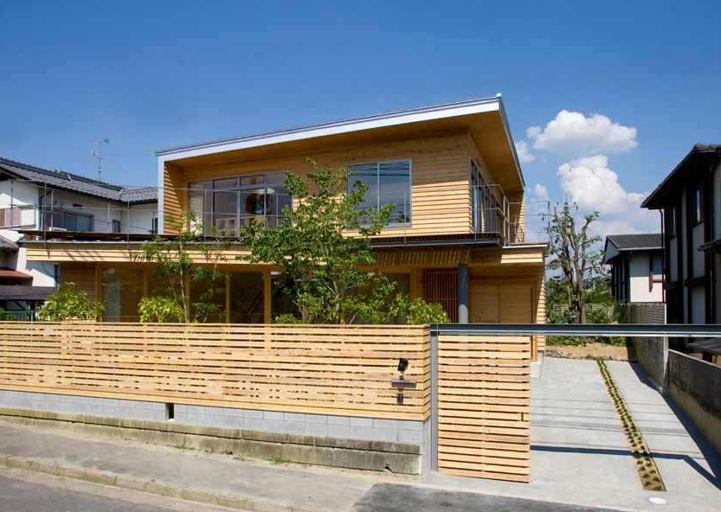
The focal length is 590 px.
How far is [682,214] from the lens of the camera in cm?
2049

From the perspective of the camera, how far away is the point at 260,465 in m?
9.51

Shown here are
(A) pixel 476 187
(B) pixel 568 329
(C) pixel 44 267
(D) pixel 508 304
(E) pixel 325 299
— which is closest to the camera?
(B) pixel 568 329

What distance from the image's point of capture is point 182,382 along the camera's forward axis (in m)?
10.7

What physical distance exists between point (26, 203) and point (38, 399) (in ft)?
56.2

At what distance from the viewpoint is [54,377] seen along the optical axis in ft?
39.1

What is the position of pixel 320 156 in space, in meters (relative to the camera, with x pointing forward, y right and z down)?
(16.96, -1.15, -2.88)

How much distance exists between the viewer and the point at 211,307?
1489cm

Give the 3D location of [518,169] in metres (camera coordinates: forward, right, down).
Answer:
(21.09, 5.65, -3.11)

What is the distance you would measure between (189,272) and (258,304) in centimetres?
263

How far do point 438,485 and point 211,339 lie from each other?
4.59m

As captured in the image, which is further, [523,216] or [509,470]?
[523,216]

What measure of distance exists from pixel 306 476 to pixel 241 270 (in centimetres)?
945

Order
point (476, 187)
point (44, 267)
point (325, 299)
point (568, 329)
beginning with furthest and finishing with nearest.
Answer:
point (44, 267), point (476, 187), point (325, 299), point (568, 329)

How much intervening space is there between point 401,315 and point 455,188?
13.4 ft

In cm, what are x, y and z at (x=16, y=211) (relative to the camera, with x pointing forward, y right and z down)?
(2597, -1524, -198)

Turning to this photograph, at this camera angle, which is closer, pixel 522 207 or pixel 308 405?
pixel 308 405

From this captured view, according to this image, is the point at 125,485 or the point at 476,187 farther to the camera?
the point at 476,187

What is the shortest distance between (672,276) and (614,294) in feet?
82.4

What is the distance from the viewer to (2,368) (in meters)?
12.6

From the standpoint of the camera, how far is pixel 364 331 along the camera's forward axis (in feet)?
30.8

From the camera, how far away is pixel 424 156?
1585 cm

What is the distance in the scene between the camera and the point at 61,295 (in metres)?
13.9
